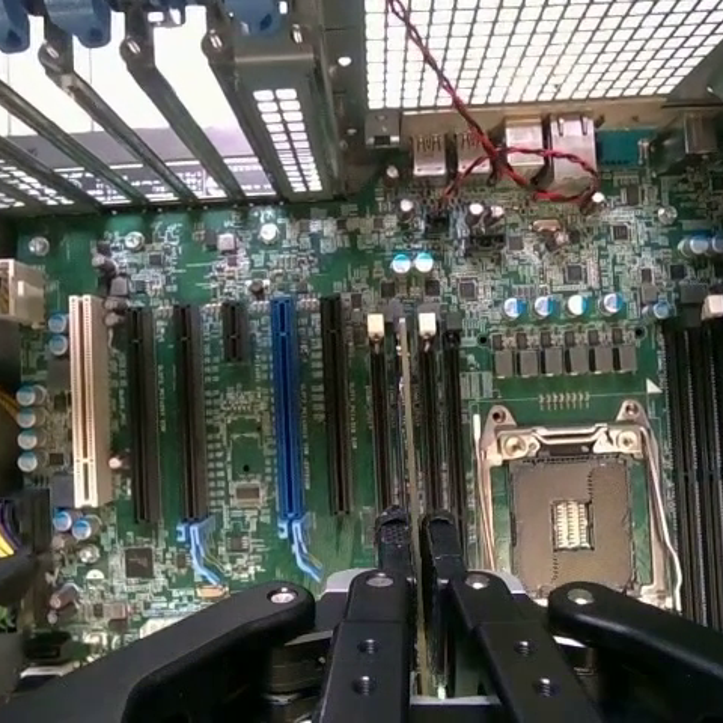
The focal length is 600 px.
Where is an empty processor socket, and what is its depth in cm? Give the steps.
Pixel: (573, 514)
Edges: (514, 531), (630, 523)
Size in pixels = √((630 − 514)² + (531 − 523)²) = 116 px
Physical size ≈ 4.8 cm
Distance from the camera = focal length × physical size / size in pixels = 600 × 4.8 / 116 = 24.8 cm
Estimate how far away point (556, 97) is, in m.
0.213
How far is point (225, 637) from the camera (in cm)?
8.9
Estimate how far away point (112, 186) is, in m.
0.228
